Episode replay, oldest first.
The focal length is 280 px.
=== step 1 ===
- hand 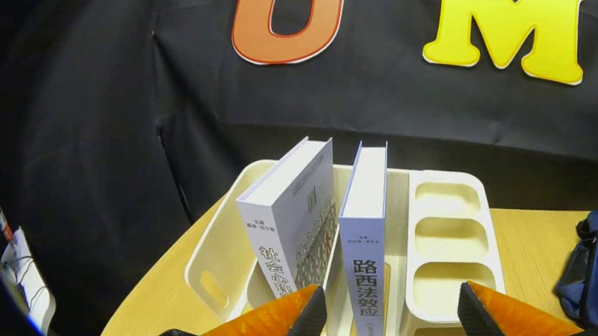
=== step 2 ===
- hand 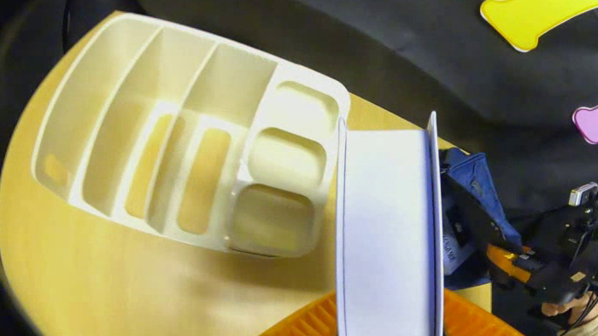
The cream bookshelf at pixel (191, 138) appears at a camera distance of 39.0cm.
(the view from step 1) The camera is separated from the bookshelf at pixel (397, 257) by 37.4cm.
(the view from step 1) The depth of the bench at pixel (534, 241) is 33.5cm.
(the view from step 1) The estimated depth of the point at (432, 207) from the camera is 26.4cm.
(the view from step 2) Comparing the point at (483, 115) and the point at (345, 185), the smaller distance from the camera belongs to the point at (345, 185).
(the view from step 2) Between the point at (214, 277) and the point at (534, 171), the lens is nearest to the point at (214, 277).
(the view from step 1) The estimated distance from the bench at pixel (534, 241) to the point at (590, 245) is 11.9cm.
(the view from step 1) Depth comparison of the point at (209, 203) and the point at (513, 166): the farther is the point at (209, 203).
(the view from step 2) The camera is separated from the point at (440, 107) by 50.0cm.
